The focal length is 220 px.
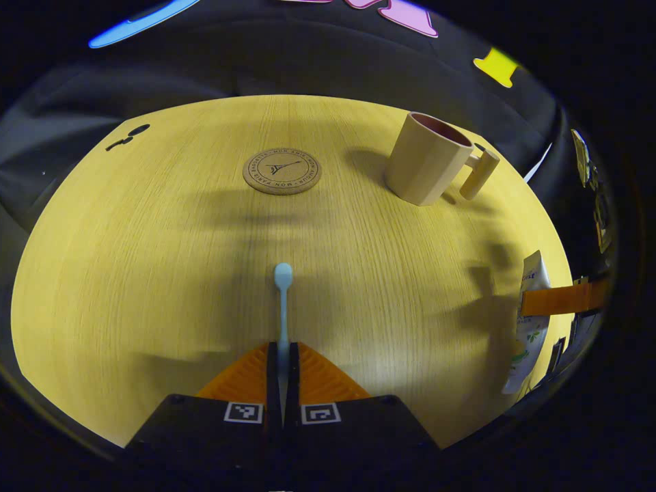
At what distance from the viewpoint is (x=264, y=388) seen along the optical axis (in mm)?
77

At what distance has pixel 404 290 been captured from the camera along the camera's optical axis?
0.180 metres

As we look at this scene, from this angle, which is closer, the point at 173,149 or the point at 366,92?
the point at 173,149

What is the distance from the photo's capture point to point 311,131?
30.0cm

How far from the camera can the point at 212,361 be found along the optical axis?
119mm

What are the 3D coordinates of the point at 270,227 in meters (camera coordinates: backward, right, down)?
(-0.190, -0.051, -0.019)

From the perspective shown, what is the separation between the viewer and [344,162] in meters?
0.262

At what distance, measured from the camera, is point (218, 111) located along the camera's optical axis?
0.325m

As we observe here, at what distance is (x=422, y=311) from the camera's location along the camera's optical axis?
172mm

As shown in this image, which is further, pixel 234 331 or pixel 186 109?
pixel 186 109

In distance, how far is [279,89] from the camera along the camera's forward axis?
38.7 centimetres

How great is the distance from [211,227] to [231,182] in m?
0.070

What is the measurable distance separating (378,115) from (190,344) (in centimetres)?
54.5

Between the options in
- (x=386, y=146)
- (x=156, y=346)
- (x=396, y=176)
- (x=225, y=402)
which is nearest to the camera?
(x=225, y=402)

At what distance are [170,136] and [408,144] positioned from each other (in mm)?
369

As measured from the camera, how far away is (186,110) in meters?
0.326

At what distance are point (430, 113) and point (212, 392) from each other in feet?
2.426

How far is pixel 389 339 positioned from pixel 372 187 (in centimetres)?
18.1

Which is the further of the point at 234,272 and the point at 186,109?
the point at 186,109

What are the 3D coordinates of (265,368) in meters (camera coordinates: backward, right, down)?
(-0.097, -0.030, 0.075)

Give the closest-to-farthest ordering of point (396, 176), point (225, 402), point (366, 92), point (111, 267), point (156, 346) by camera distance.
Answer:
1. point (225, 402)
2. point (156, 346)
3. point (111, 267)
4. point (396, 176)
5. point (366, 92)

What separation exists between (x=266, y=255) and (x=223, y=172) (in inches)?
5.38

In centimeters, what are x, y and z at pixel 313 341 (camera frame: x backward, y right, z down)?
(-14.4, -0.7, 7.8)
